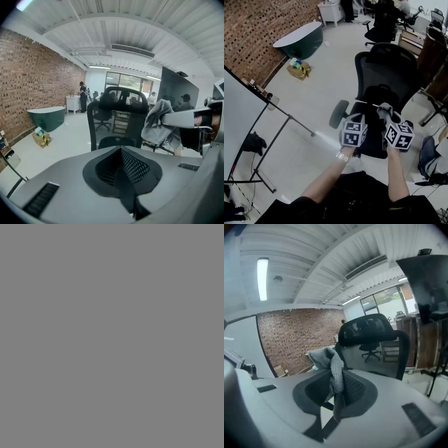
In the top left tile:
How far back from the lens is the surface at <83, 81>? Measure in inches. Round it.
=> 156 in
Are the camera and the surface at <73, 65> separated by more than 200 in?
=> no
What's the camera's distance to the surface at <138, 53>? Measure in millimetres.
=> 1473 mm
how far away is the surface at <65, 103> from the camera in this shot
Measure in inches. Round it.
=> 108 in
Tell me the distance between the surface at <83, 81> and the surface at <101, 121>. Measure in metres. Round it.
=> 4.40 m
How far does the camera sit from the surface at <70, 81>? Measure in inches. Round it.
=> 109 in
